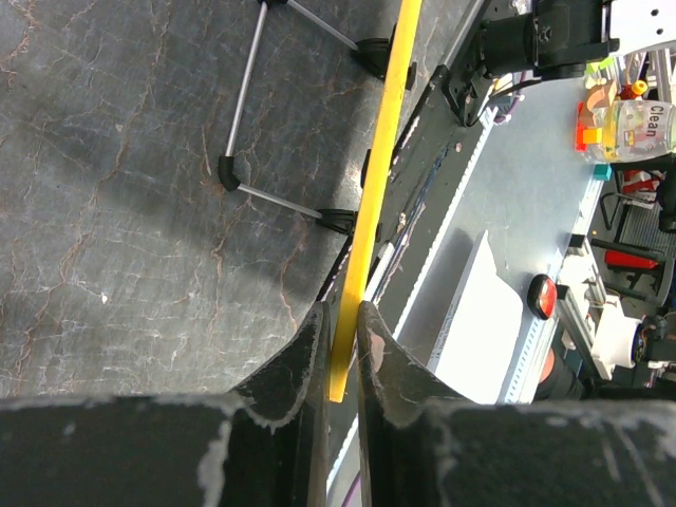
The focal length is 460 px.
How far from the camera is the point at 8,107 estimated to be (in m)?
0.24

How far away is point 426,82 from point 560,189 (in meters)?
0.43

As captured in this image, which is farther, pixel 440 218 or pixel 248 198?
pixel 440 218

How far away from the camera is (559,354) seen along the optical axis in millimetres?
899

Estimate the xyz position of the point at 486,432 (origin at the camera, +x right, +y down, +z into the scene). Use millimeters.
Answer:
(11, 13, 33)

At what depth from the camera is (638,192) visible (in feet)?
11.43

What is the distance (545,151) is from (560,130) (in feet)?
0.24

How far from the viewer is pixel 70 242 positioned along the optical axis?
0.27 meters

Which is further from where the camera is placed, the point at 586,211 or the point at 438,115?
the point at 586,211

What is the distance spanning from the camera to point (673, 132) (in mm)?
745

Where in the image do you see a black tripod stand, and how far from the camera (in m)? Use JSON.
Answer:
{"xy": [227, 170], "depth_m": 0.334}

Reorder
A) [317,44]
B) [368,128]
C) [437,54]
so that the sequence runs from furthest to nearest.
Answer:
[437,54], [368,128], [317,44]

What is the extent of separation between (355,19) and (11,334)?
35.7 centimetres

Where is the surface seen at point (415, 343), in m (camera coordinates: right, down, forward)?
(0.090, 0.105, 0.528)

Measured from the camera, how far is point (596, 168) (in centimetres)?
91.8

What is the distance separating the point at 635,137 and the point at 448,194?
0.49 meters

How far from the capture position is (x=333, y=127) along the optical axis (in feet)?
1.33

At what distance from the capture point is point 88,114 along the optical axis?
0.27m
